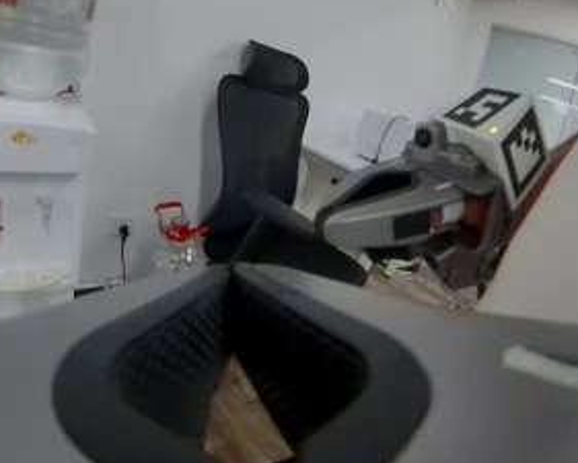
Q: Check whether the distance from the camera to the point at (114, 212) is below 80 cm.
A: No.
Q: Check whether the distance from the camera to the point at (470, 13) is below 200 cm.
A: No.
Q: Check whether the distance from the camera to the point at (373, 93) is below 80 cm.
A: No.
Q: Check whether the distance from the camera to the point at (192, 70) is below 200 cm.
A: Yes.
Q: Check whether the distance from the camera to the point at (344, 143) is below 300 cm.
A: Yes.
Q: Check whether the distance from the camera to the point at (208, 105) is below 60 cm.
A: No.
